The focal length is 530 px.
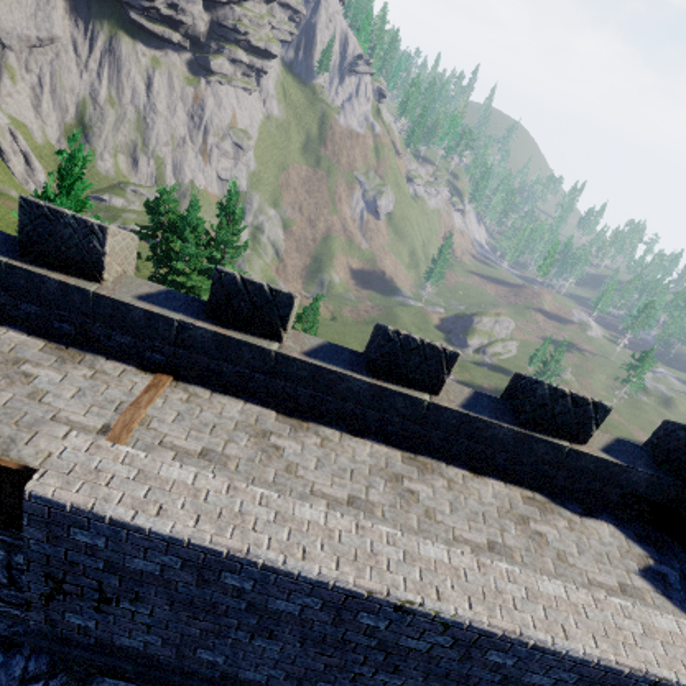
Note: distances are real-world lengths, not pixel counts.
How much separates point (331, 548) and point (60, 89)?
281ft

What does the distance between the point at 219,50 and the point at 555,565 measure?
93.3m

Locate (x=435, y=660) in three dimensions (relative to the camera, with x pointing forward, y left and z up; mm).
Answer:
(5538, -1049, -3607)

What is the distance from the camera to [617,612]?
597 centimetres

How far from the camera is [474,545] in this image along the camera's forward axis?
7.69 metres

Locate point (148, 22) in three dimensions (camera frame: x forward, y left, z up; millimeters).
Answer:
(77624, 26234, 42644)

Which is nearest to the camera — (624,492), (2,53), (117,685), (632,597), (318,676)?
(318,676)

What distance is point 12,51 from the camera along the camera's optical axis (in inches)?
2793

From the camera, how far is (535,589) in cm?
587

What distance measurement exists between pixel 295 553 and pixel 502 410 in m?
5.46

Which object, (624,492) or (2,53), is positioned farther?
(2,53)

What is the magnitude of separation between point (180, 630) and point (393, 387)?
488 centimetres

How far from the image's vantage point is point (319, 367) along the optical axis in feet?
28.5

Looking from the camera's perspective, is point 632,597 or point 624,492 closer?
point 632,597

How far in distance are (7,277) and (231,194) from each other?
40194 mm

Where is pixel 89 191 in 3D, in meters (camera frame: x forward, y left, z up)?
(73.91, 33.89, 19.61)

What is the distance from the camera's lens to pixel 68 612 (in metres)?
5.75

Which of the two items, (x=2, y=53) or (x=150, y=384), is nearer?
(x=150, y=384)

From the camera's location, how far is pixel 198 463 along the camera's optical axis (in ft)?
24.0

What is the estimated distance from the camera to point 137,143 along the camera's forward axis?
79.2 meters

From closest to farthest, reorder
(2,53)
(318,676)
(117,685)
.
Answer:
1. (318,676)
2. (117,685)
3. (2,53)

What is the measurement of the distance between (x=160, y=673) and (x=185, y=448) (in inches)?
115

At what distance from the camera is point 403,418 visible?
9.04 m
